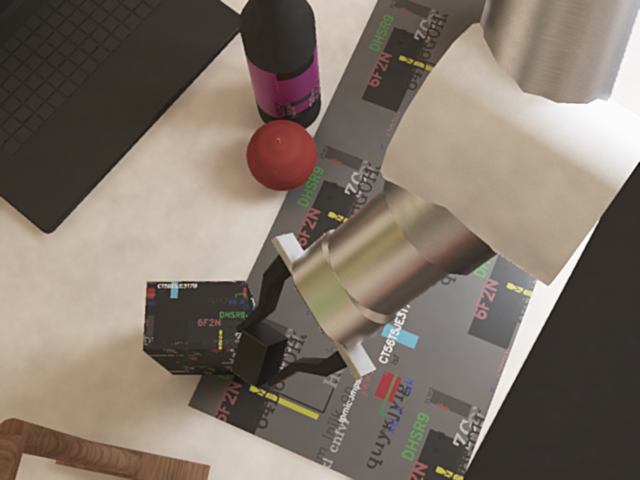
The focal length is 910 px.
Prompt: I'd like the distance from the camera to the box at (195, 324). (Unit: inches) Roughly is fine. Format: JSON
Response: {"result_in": 33}

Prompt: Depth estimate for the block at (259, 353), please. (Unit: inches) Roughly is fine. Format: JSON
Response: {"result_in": 26}

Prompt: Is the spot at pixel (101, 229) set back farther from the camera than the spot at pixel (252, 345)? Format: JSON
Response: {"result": true}

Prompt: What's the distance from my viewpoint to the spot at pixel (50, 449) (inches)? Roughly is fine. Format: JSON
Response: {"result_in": 26}

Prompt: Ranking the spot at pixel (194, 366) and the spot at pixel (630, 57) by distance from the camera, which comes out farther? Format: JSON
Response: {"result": "spot at pixel (630, 57)"}

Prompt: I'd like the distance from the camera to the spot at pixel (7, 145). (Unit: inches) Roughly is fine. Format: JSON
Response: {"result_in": 42}

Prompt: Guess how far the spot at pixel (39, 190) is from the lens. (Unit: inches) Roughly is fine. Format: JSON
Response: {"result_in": 41}

